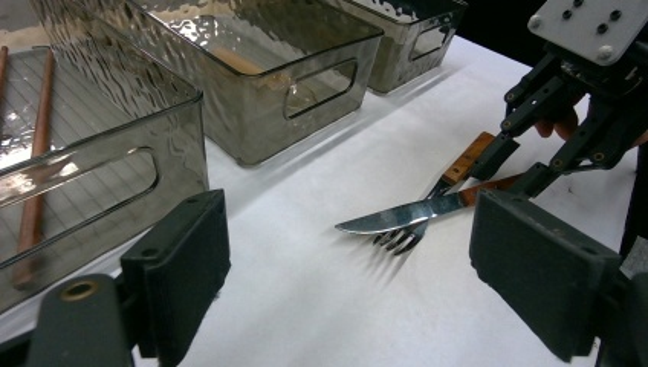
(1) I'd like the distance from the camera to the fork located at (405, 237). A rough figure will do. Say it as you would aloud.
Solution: Nine inches
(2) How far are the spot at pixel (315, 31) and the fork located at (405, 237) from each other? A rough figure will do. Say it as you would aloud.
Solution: Nine inches
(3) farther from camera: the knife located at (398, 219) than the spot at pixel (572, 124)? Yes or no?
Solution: No
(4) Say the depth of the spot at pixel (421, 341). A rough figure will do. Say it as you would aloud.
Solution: Seven inches
